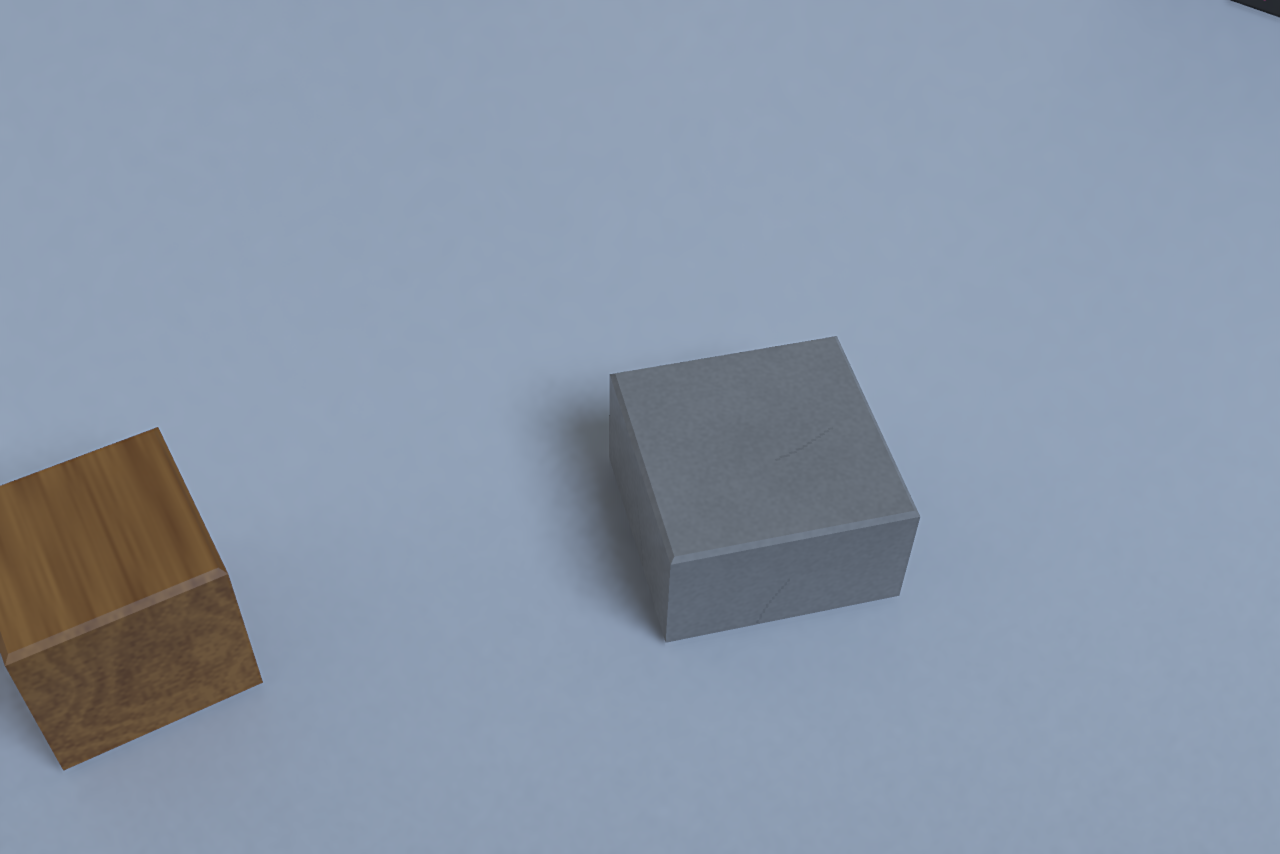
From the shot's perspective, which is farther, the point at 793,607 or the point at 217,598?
the point at 793,607

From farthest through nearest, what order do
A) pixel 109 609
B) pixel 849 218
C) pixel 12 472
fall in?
pixel 849 218 > pixel 12 472 > pixel 109 609

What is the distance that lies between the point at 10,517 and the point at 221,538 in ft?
0.12

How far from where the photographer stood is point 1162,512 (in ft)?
0.72

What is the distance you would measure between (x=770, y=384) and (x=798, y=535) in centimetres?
2.6

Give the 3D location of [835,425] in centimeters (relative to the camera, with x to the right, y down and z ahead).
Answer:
(2.6, 0.0, 20.5)

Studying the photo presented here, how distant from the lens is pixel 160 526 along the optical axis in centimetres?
18.3

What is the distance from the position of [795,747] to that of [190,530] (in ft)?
0.26

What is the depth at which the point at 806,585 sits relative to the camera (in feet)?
0.66

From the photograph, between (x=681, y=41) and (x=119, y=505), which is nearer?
(x=119, y=505)

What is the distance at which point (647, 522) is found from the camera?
0.20 metres

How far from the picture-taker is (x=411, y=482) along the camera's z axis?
0.22 m

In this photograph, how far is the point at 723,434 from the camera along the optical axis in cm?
20.3

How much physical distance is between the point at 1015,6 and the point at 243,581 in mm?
193

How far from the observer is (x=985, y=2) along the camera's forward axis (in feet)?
1.00

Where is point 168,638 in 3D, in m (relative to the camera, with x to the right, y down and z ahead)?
(-0.057, 0.025, 0.182)

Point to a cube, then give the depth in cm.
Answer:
(115, 600), 17.6 cm

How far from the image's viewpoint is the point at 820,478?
19.9 cm
